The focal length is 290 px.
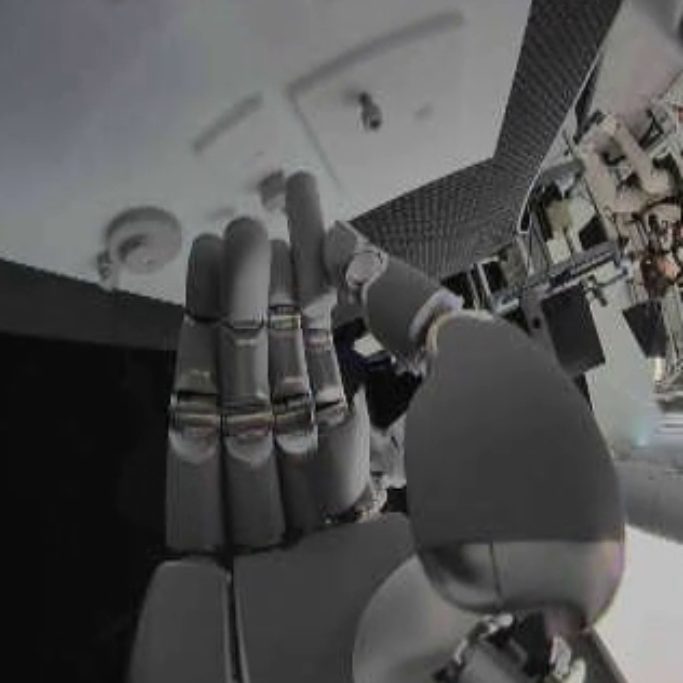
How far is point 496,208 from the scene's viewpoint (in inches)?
14.74

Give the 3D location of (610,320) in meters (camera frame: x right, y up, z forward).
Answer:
(2.654, 0.183, 2.086)

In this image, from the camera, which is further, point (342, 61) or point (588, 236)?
point (588, 236)

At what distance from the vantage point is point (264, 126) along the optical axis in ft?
0.542

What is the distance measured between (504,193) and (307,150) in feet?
0.969

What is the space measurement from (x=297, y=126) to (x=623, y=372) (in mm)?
3485

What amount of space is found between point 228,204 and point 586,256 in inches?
47.68

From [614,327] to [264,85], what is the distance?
336.0cm

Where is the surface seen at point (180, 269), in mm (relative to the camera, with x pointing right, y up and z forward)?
(-162, 58, 266)

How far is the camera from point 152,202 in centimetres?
18.1

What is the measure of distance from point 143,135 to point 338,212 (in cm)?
18.8

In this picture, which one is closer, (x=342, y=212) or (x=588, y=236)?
(x=342, y=212)

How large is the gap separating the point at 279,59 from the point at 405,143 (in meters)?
0.121

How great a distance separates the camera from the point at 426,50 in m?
0.137

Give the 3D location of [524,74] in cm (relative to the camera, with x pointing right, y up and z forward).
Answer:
(14.1, 17.6, 16.6)

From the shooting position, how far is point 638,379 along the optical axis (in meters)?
1.981

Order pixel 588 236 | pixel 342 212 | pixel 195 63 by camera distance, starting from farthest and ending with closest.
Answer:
pixel 588 236 > pixel 342 212 > pixel 195 63

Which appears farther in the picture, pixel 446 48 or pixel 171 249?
pixel 171 249

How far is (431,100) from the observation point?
0.175 metres

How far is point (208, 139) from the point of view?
158 mm

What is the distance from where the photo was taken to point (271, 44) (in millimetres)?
119

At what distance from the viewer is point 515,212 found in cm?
40.6

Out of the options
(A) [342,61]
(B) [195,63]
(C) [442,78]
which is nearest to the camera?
(B) [195,63]
